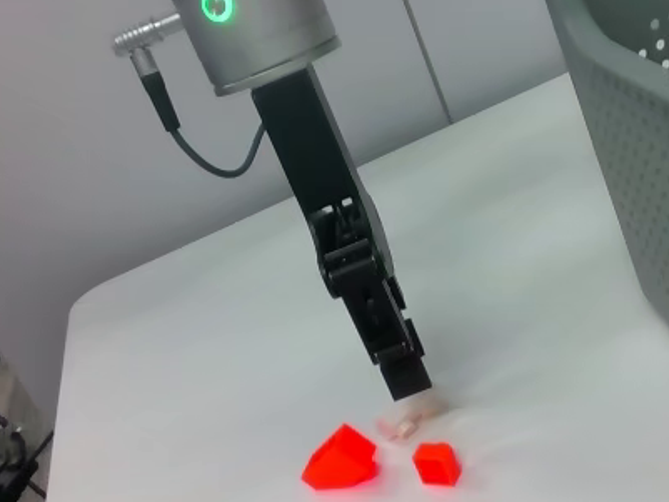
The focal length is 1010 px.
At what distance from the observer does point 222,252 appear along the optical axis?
731 millimetres

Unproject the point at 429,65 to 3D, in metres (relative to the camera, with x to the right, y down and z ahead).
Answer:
(0.072, -0.140, 0.759)

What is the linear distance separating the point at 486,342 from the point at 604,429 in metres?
0.098

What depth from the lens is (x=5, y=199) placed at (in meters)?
0.759

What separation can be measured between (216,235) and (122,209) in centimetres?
7.6

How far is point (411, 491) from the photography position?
0.438m

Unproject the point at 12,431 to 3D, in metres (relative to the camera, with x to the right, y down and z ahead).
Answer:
(-0.625, 0.351, 2.048)

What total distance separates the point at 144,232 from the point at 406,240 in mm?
244

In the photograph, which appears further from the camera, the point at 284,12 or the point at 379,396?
the point at 379,396

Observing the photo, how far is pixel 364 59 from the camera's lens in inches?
29.45

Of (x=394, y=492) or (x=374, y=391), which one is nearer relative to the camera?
(x=394, y=492)

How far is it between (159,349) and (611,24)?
1.127ft

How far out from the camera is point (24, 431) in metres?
2.100

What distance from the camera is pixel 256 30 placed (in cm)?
35.8

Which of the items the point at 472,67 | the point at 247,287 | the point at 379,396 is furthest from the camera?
the point at 472,67

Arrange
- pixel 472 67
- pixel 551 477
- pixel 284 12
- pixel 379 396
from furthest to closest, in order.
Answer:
pixel 472 67, pixel 379 396, pixel 551 477, pixel 284 12

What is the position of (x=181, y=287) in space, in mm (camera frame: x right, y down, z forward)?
(-105, 25, 706)

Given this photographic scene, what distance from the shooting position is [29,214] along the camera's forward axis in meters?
0.767

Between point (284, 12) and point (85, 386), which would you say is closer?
point (284, 12)

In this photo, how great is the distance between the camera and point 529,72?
0.772m

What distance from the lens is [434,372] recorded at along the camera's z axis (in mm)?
501

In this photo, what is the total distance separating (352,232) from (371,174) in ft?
1.123

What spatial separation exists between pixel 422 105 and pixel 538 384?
35.6cm
